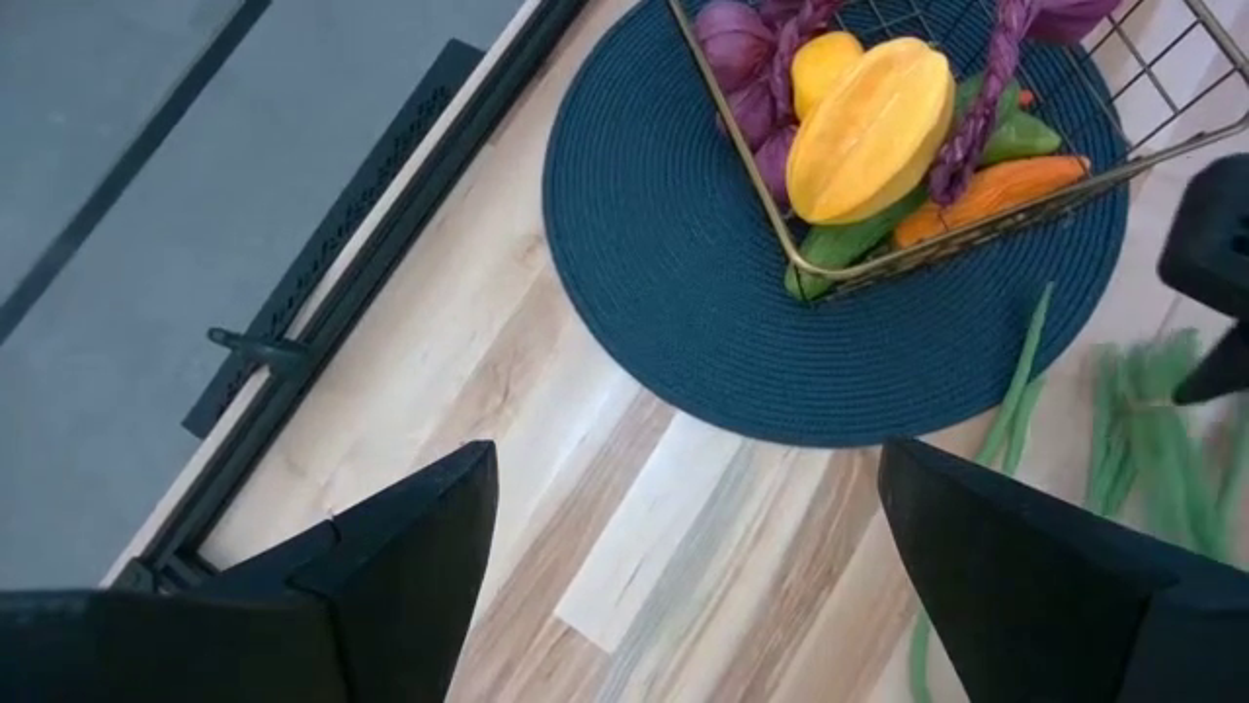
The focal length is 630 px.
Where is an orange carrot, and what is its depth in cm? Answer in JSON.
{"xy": [1000, 188], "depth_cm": 35.7}
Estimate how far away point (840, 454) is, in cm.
38.2
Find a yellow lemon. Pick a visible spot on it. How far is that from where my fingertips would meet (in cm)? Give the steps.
Where the fingertips would meet: pixel (688, 468), depth ≈ 11.0 cm
Yellow lemon: pixel (822, 69), depth ≈ 34.4 cm
Ahead = object depth − fingertip depth = 34.4 − 11.0 = 23.4 cm
Right of the fingertips ≈ 9.5 cm
Down from the fingertips ≈ -17.7 cm
Distance = √(ahead² + right² + down²) = √(23.4² + 9.5² + (-17.7)²) = 30.8 cm
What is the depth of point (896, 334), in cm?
39.2
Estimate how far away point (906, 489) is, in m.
0.098
